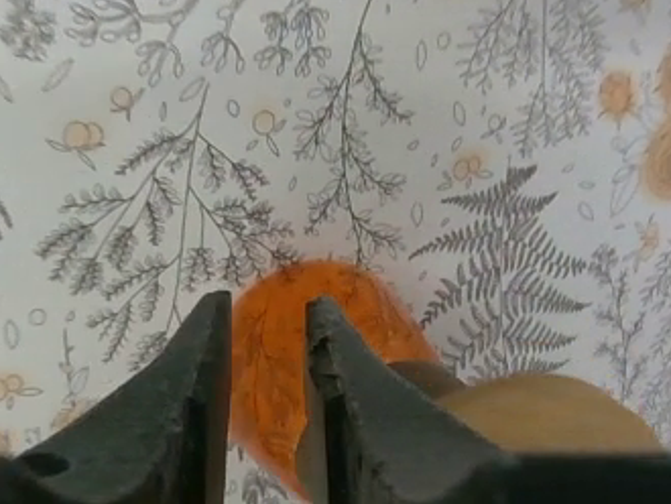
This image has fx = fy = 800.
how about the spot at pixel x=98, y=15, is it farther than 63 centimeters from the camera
no
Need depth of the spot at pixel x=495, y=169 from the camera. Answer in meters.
0.353 meters
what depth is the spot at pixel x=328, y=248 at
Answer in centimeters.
33.0 centimeters
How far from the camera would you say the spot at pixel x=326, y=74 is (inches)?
11.9 inches
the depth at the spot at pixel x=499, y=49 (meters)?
0.332 meters
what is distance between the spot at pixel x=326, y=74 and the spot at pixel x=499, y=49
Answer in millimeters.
79 millimeters
